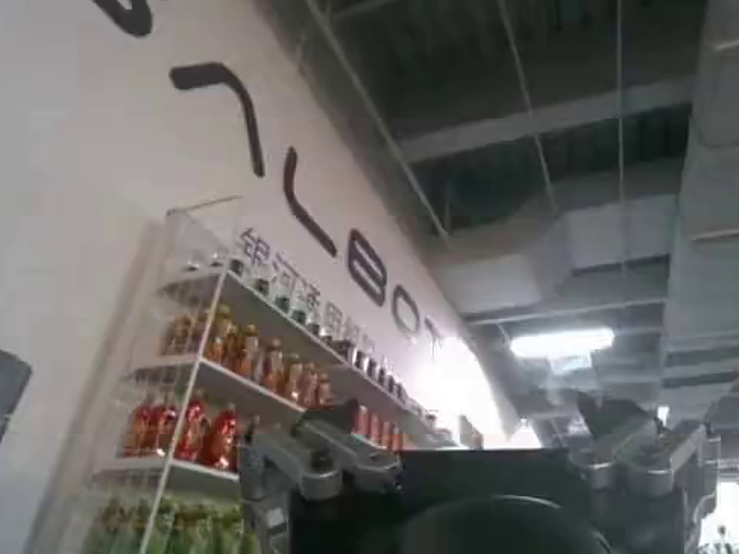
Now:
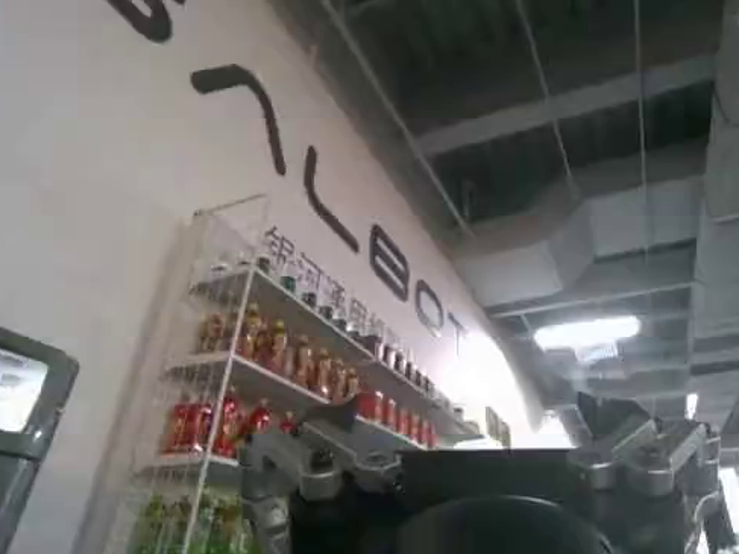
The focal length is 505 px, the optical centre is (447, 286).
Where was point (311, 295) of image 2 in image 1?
[285, 298]
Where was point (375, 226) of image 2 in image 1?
[354, 231]
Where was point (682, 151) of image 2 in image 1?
[658, 169]
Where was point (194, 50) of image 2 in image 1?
[176, 46]
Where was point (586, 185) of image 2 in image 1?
[566, 198]
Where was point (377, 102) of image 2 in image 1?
[360, 106]
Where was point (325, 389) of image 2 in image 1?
[295, 394]
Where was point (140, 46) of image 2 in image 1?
[120, 42]
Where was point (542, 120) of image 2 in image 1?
[525, 132]
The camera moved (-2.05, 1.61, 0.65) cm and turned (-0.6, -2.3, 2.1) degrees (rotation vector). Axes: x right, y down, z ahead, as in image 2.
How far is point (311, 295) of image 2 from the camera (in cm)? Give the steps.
In image 1: (285, 298)
Lens distortion: small
Without the rotation = (285, 298) rotated by (0.6, 2.3, -2.1) degrees = (308, 298)
Parallax in x = 308 - 311 = -3 px, too small to triangulate
Depth by eye ≈ 203.8 cm
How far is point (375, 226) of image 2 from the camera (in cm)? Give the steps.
In image 1: (354, 231)
Lens distortion: small
Without the rotation = (354, 231) rotated by (0.6, 2.3, -2.1) degrees = (373, 229)
Parallax in y = 229 - 226 = 3 px, too small to triangulate
Depth by eye ≈ 353.5 cm
